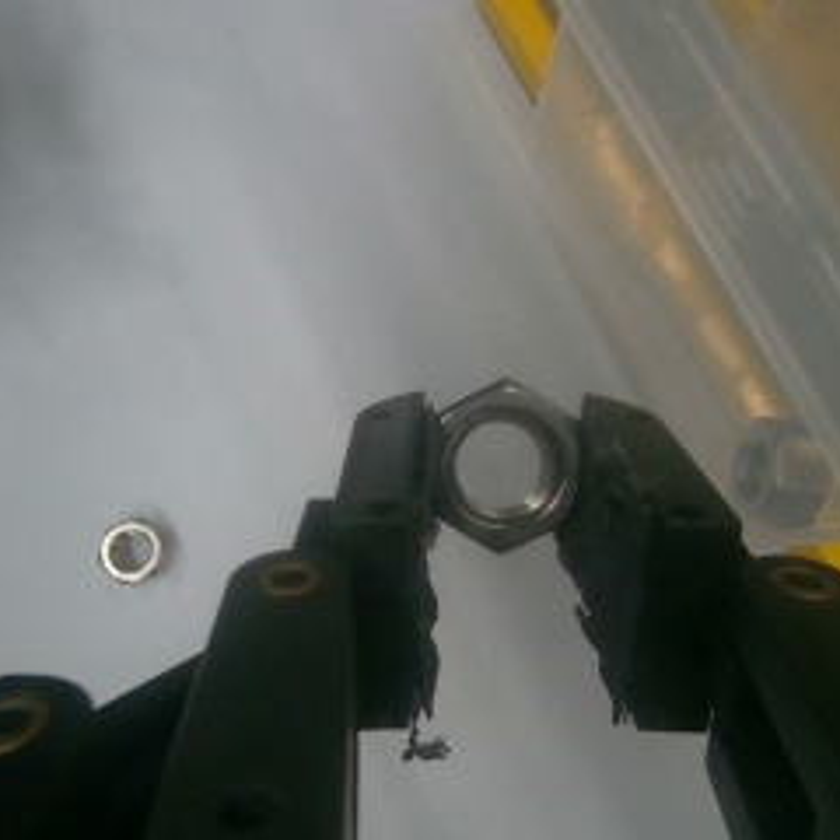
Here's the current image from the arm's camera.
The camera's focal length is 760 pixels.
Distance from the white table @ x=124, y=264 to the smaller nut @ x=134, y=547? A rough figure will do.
~4 inches
